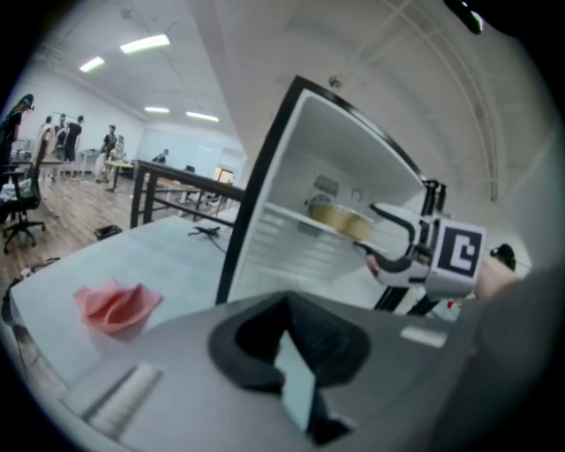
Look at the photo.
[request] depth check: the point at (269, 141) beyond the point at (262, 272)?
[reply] no
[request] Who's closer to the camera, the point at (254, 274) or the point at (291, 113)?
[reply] Comparing the point at (254, 274) and the point at (291, 113), the smaller distance from the camera belongs to the point at (291, 113).
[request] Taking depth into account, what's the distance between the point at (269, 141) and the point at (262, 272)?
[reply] The straight-line distance between the point at (269, 141) and the point at (262, 272) is 0.334 metres.
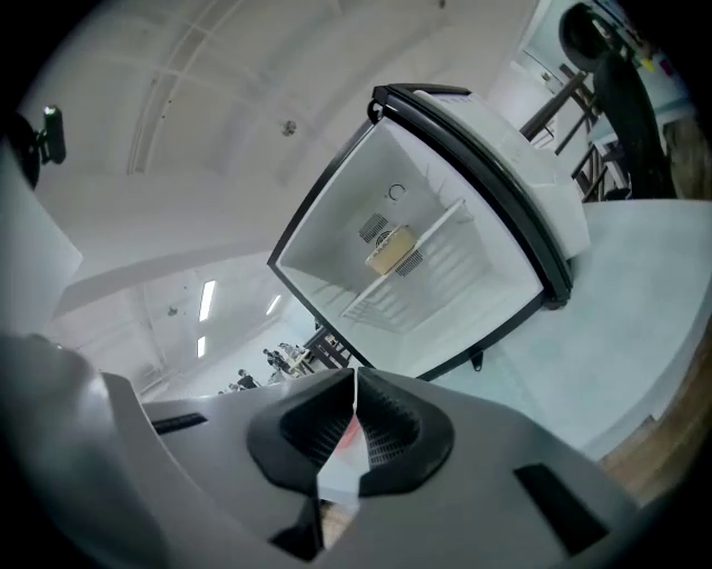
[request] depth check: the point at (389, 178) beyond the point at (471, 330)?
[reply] yes
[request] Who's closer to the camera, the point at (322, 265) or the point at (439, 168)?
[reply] Comparing the point at (322, 265) and the point at (439, 168), the smaller distance from the camera belongs to the point at (439, 168).
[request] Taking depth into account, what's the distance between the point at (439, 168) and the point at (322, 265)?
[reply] The straight-line distance between the point at (439, 168) and the point at (322, 265) is 0.359 metres.
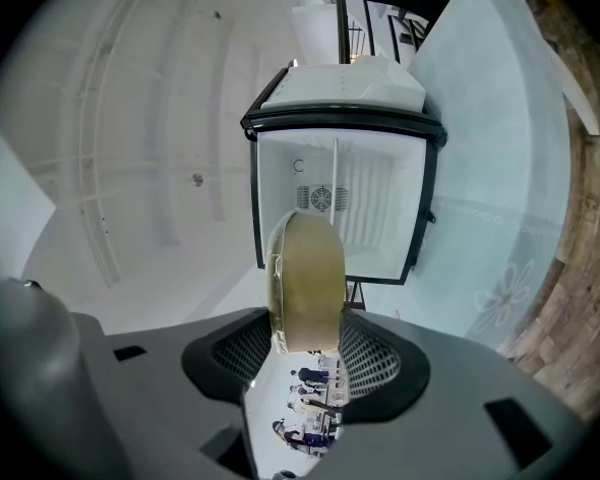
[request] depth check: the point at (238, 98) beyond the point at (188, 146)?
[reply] yes
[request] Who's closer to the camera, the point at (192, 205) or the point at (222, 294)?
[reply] Comparing the point at (192, 205) and the point at (222, 294), the smaller distance from the camera belongs to the point at (222, 294).
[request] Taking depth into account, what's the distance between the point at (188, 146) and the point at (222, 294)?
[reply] The straight-line distance between the point at (188, 146) and the point at (222, 294) is 2.187 metres.
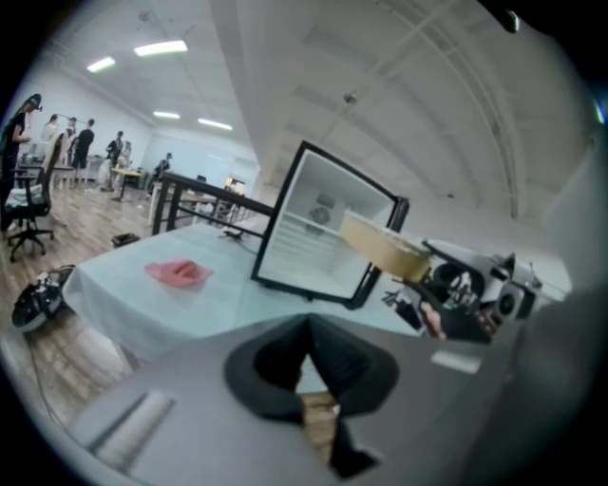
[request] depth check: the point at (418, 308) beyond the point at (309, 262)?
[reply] no
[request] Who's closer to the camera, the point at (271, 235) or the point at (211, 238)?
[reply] Comparing the point at (271, 235) and the point at (211, 238), the smaller distance from the camera belongs to the point at (271, 235).
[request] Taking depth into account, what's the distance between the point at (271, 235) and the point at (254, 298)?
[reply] The straight-line distance between the point at (271, 235) and the point at (254, 298) is 0.182 metres.
